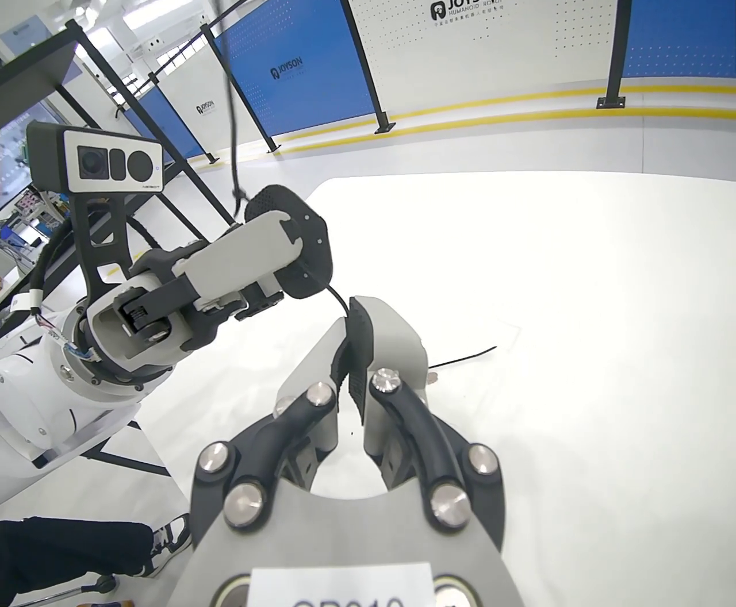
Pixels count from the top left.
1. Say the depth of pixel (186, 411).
37.7 centimetres
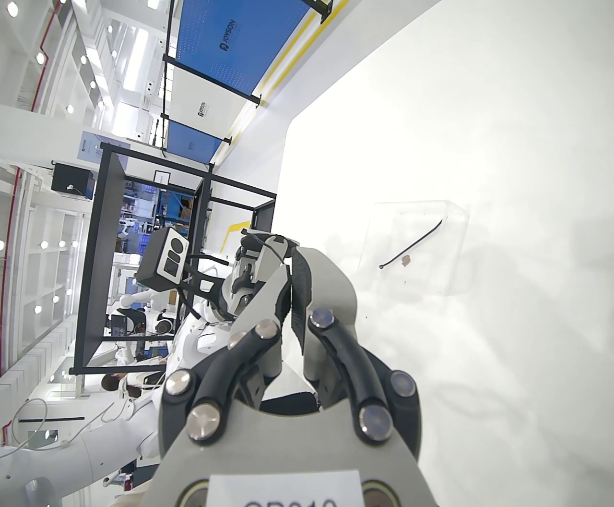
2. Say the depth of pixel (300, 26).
197.3 centimetres
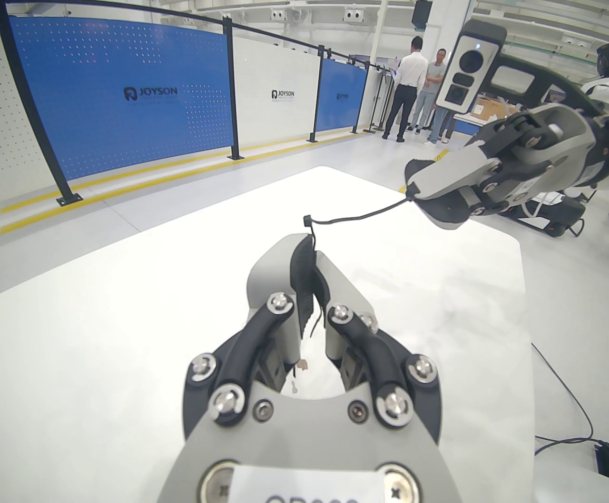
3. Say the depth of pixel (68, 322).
25.2 centimetres
